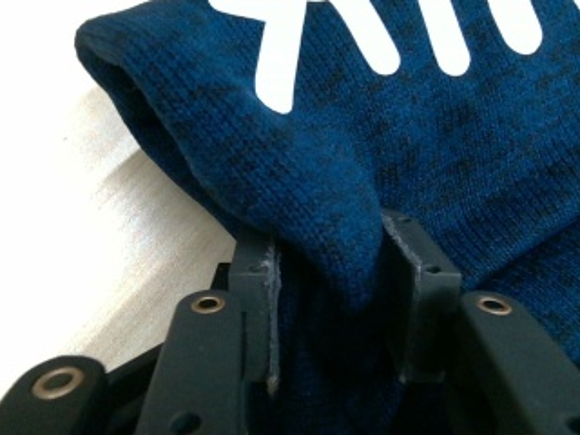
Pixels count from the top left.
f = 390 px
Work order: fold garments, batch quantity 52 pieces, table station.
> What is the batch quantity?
The batch quantity is 52 pieces.
> What is the Euclidean distance between the spot at [89, 240] and the blue fabric at pixel [334, 263]?
About 2.7 in.
> Let me know the depth of the spot at [443, 109].
About 4.5 in.
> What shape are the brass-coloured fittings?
Round rings
> Compute the depth of the blue fabric at pixel [334, 263] in camera coordinates.
About 3.3 in.
> is the camera less than 2 in away from the spot at [287, 71]
No.
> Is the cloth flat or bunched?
Bunched
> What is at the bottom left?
It is part of a black robotic gripper.
